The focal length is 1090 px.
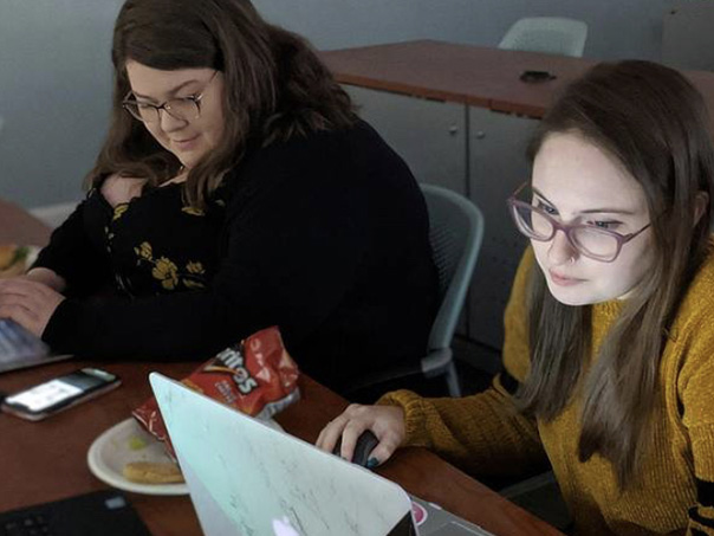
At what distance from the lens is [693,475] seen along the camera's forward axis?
3.80ft

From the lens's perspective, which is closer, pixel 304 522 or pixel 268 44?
pixel 304 522

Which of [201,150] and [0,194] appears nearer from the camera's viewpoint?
[201,150]

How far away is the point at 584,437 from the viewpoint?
48.4 inches

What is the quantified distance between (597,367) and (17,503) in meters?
0.65

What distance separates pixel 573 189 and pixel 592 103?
9 centimetres

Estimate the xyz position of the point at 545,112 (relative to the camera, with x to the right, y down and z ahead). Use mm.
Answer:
(201, -165, 1165)

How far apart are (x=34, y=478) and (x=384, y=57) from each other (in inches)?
106

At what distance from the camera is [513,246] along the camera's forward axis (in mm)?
2874

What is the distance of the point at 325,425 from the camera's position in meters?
1.30

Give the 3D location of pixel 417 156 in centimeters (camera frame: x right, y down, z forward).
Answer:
(18, -32, 316)

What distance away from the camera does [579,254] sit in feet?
3.59

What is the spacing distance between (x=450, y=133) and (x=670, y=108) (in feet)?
6.44

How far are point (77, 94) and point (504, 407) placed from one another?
3038mm

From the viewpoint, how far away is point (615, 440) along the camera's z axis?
1183 mm

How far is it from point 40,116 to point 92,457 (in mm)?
3011

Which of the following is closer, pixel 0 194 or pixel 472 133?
pixel 472 133

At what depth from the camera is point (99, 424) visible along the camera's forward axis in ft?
4.36

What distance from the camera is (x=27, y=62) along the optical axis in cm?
393

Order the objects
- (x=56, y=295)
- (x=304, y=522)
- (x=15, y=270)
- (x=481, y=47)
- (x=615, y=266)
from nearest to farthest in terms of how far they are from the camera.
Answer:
(x=304, y=522)
(x=615, y=266)
(x=56, y=295)
(x=15, y=270)
(x=481, y=47)

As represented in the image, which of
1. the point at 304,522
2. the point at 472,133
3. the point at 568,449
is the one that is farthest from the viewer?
the point at 472,133

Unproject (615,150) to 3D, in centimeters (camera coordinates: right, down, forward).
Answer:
(25, -11, 106)

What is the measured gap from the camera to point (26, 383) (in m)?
1.46
